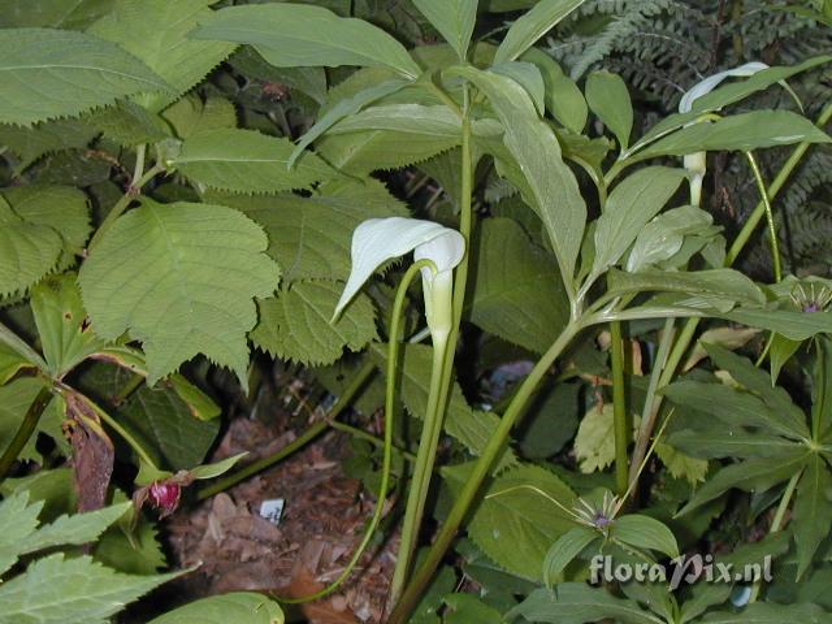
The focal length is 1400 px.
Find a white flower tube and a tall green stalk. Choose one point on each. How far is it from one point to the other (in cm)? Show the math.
White flower tube: pixel (688, 105), depth ≈ 108.2 cm
Tall green stalk: pixel (437, 382), depth ≈ 101.7 cm
Offset in the image plane ≈ 28.7 cm
Depth offset = 108.2 - 101.7 = 6.5 cm
Total distance = sqrt(offset in the image plane^2 + depth offset^2) = sqrt(28.7^2 + 6.5^2) = 29.4 cm
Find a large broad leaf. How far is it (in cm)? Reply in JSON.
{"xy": [538, 167], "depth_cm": 93.7}
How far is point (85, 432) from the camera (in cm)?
103.6
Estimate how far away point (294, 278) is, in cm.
108.7
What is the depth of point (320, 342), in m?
1.10
